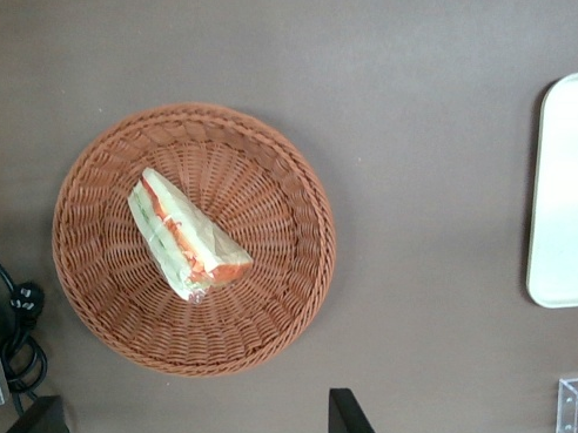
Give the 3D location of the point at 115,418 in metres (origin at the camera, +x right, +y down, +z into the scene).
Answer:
(-0.221, 0.258, 0.555)

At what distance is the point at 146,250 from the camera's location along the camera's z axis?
19.67 inches

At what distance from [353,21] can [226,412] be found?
48.1 centimetres

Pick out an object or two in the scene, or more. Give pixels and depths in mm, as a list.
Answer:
- sandwich [185, 238]: 414 mm
- basket [281, 304]: 514 mm

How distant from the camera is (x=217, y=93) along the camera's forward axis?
1.606 feet

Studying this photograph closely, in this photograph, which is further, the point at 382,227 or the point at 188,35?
the point at 382,227

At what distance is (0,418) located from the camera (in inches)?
21.50

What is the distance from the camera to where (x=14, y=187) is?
1.613 feet

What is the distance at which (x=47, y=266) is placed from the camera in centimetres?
51.1

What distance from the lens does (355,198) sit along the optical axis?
1.719ft

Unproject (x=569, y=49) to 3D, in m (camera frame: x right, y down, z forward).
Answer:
(0.296, -0.176, 0.510)

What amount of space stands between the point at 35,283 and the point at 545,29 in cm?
63.0

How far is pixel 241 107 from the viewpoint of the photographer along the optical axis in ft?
1.62

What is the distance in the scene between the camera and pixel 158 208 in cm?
43.9

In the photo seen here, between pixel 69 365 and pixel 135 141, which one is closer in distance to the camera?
pixel 135 141

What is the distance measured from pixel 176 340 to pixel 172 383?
0.254ft

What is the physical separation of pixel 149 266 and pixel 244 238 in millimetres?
113
